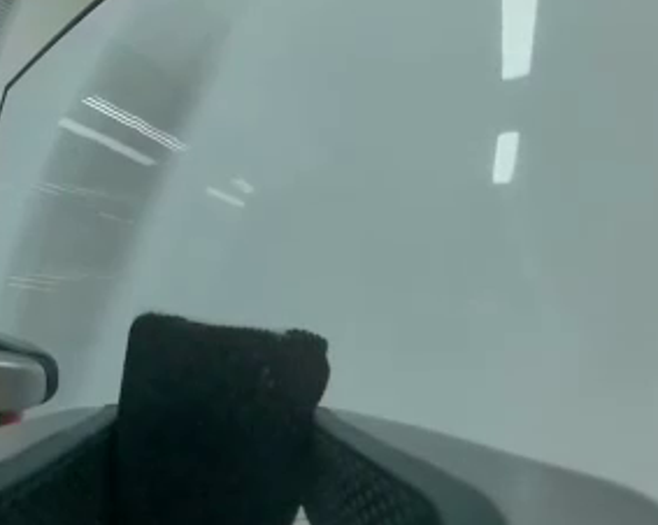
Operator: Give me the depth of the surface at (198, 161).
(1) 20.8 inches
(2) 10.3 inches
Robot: 2
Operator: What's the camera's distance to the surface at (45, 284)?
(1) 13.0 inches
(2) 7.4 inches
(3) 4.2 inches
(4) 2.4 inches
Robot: 1
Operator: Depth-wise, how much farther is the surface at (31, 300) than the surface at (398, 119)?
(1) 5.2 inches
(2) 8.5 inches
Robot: 1
